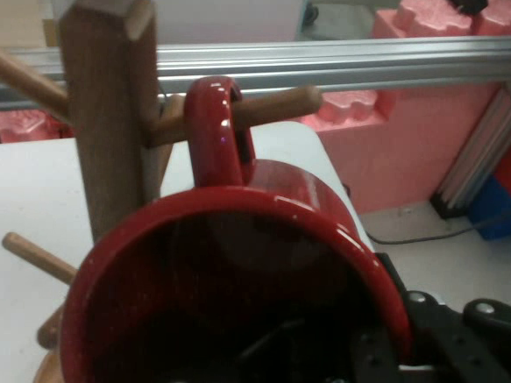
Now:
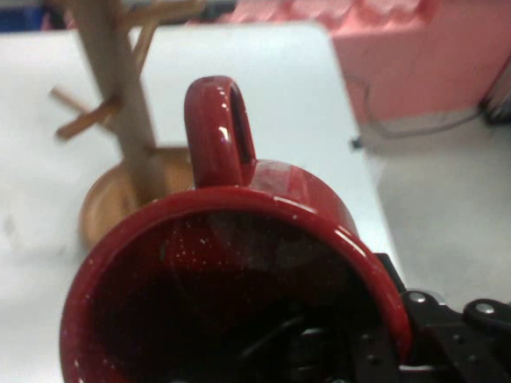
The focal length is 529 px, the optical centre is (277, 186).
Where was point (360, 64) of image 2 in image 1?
hidden
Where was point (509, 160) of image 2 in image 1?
[471, 254]
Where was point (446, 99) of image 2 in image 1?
[400, 194]
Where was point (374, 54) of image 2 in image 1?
[333, 152]
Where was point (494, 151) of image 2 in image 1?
[454, 245]
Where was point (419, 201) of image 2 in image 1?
hidden
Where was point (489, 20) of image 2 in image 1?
[443, 115]
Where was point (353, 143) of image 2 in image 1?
hidden
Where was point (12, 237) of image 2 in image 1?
out of view
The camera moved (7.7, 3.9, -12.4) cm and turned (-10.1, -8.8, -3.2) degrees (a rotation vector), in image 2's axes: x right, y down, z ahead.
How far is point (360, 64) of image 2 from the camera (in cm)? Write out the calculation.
Same point in image 1: hidden, so can't triangulate
Estimated depth: about 118.2 cm
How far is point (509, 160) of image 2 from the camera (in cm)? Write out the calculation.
Same point in image 1: (471, 254)
Lens distortion: small
With the camera's turn undone = (471, 254) rotated by (10.1, 8.8, 3.2) degrees = (565, 175)
Disparity in x = 565 - 509 = 56 px
Pixels from centre = 565 - 277 = 288 px
Depth = (focal length * move right - pixels from centre * move ahead) / disparity = (529 * 7.7 - 288 * (-12.4)) / 56 = (4073.3 - (-3571.2)) / 56 = 7644.5 / 56 = 136.5 cm
